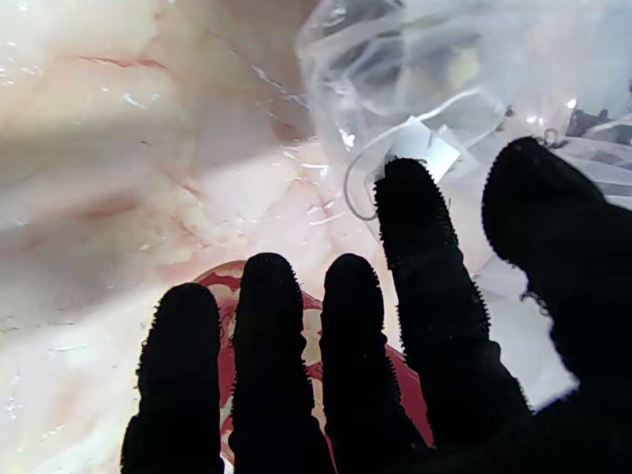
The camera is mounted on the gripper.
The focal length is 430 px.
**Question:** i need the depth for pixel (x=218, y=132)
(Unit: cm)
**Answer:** About 24.7 centimeters.

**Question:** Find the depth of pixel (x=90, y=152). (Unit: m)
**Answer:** About 0.202 meters from the camera.

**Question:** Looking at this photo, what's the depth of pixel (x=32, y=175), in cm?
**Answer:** I'd say 18.9 centimeters.

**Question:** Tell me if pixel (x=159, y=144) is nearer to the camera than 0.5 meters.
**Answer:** yes

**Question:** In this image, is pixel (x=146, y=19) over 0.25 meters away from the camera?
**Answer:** no

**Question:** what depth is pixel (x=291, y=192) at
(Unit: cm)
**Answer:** 31.2 centimeters or so.

